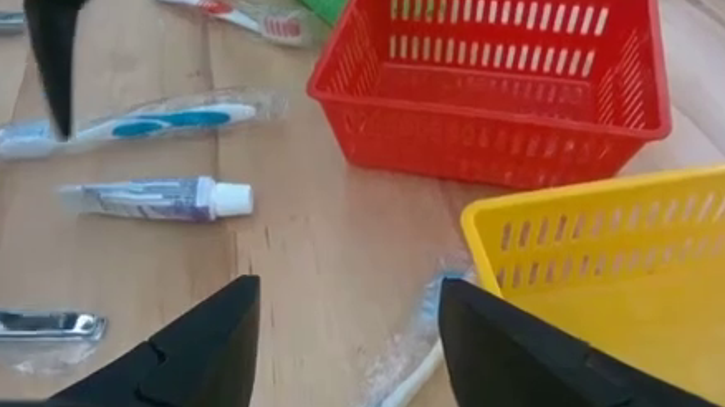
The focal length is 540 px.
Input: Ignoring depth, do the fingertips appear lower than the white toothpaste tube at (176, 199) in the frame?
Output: Yes.
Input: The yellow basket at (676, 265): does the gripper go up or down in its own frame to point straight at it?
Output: Down.
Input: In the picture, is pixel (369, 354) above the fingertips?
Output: No.
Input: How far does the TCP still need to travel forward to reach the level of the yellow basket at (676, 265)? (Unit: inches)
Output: Approximately 4.2 inches.
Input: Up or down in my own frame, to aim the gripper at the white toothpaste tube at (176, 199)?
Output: Down.
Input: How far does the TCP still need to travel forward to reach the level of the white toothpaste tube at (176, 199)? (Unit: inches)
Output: Approximately 6.0 inches.
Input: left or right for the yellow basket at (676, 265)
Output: Right.
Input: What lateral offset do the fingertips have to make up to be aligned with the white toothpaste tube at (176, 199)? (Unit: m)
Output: 0.077 meters to the left.
